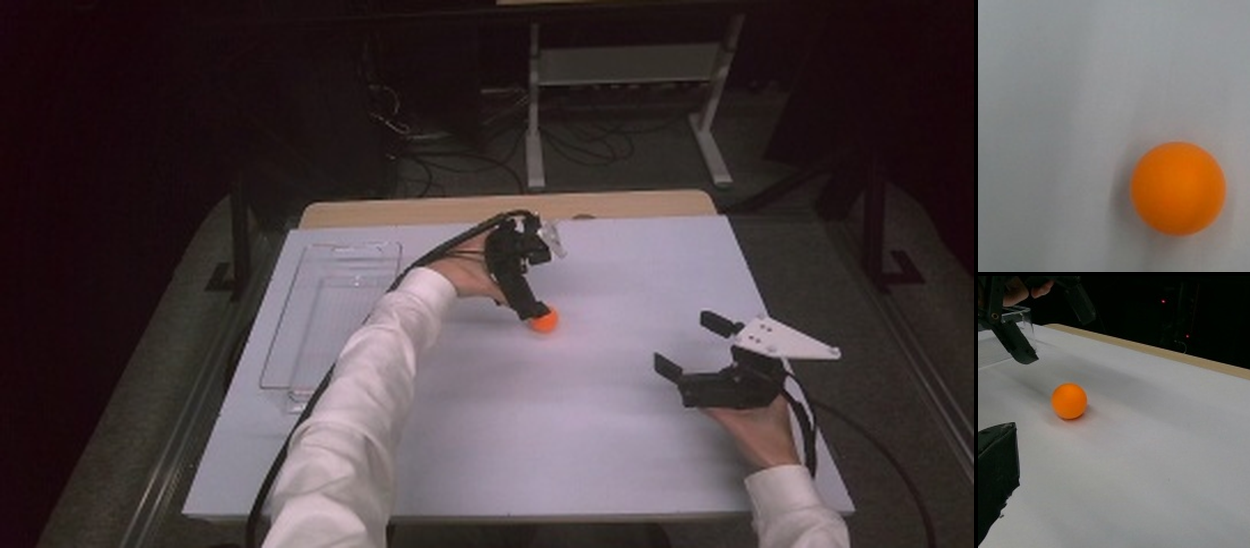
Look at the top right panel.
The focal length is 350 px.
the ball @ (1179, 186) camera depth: 5.5 inches
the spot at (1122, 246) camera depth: 6.9 inches
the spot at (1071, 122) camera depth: 7.6 inches
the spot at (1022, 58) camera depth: 8.1 inches
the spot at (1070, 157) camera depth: 7.4 inches
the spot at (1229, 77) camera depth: 7.3 inches
